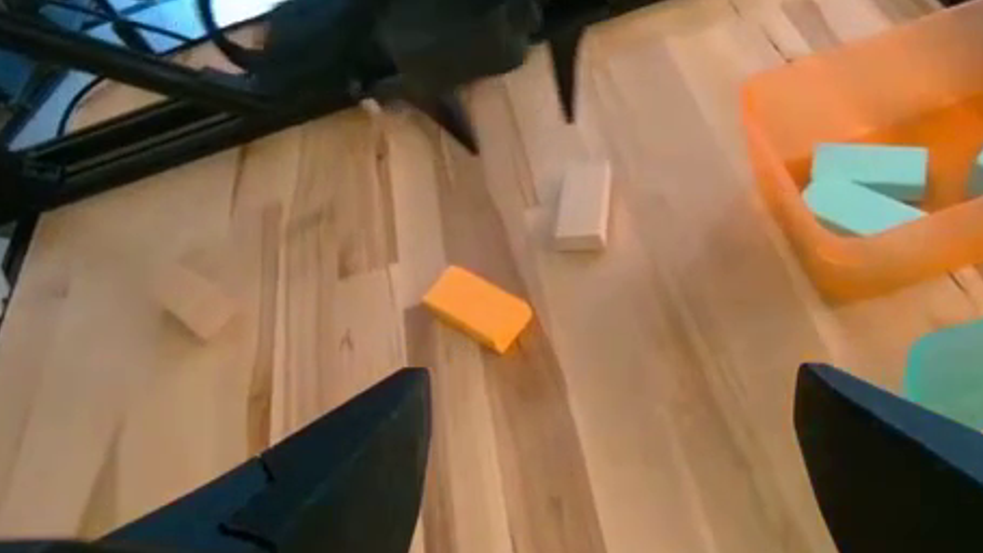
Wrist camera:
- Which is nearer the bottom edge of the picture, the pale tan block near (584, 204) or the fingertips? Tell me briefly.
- The fingertips are nearer the bottom of the picture than the pale tan block near (584, 204).
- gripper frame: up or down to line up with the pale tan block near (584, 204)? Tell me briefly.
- Move down.
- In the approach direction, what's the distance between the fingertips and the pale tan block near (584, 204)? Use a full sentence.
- Along the tool axis, the pale tan block near (584, 204) sits beyond the tool tip by 0.337 meters.
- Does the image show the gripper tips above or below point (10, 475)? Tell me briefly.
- In the image, the gripper tips are above point (10, 475).
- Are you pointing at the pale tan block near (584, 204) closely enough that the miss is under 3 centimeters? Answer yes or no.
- no
